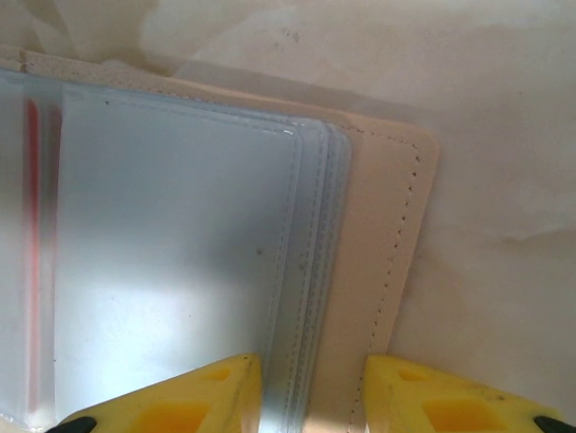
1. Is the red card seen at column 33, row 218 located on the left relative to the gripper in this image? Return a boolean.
True
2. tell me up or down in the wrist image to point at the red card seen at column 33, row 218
Up.
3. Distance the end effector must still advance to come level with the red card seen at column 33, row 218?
24 mm.
